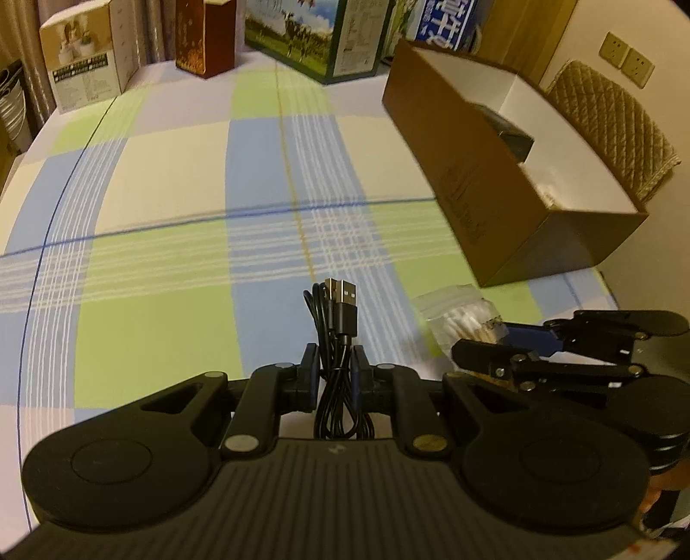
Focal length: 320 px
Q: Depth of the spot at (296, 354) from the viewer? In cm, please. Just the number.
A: 23.6
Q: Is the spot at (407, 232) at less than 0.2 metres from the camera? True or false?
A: False
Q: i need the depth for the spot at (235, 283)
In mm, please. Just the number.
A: 260
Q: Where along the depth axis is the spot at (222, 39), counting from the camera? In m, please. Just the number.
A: 0.401
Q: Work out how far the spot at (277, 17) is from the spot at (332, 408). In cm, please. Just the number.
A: 60.7
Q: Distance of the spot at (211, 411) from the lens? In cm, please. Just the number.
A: 7.8
